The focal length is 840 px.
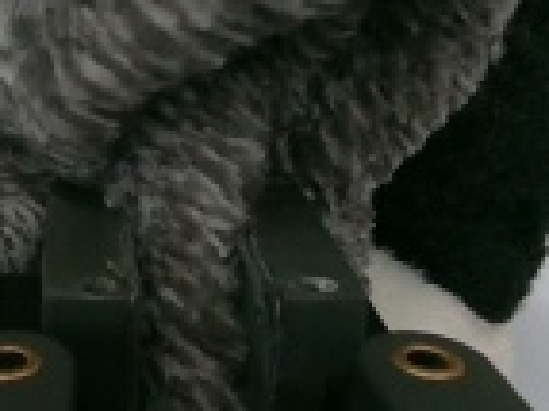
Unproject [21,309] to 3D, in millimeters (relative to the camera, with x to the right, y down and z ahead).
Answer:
(-26, 11, 82)

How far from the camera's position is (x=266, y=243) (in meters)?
0.08

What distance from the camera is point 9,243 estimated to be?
0.285ft

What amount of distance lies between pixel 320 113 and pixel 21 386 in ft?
0.15

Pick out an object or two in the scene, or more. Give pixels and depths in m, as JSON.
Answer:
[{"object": "grey fleecy cloth", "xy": [186, 355], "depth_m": 0.082}]

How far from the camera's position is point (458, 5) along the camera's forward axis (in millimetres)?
93

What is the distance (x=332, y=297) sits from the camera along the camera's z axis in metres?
0.07

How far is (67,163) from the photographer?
0.289ft

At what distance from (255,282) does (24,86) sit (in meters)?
0.03

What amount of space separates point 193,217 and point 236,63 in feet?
0.06

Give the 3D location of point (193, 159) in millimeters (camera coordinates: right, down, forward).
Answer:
(-9, -5, 87)

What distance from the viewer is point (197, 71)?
0.08m

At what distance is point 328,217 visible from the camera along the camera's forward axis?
0.321ft

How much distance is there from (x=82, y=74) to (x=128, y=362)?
29 millimetres

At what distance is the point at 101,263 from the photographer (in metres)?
0.08
